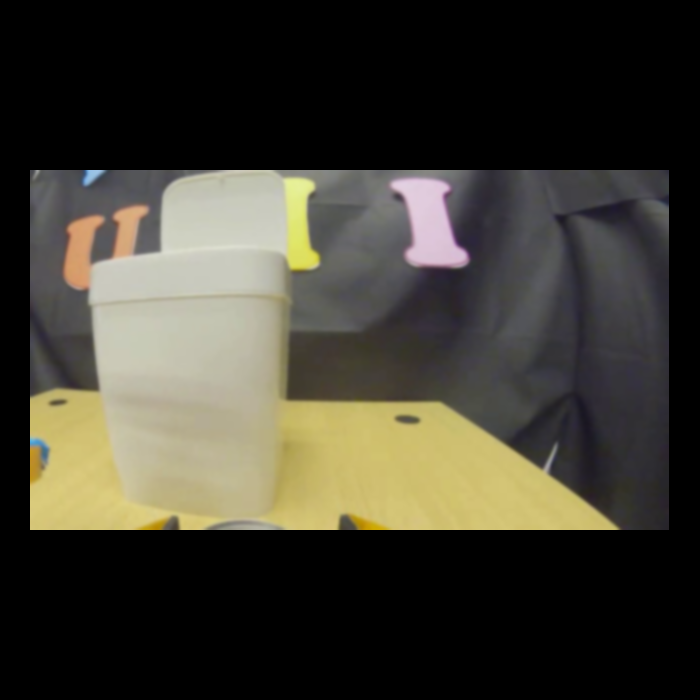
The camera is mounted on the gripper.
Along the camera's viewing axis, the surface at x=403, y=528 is 287 millimetres out.
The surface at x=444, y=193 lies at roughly 729 millimetres from the camera.
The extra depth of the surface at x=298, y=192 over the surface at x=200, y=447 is 475 millimetres.
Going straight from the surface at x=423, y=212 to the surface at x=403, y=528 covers 757 millimetres.
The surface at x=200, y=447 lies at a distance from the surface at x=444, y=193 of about 846 millimetres.
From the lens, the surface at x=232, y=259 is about 248 millimetres away.
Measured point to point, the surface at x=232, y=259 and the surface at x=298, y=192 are 620 millimetres apart.
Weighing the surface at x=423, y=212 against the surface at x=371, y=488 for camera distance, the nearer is the surface at x=371, y=488.
